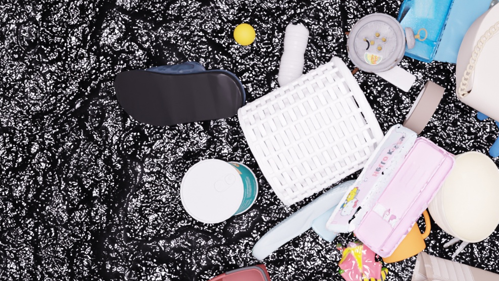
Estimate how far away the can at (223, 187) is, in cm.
79.6
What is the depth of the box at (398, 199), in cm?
72.1
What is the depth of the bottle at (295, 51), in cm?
86.2
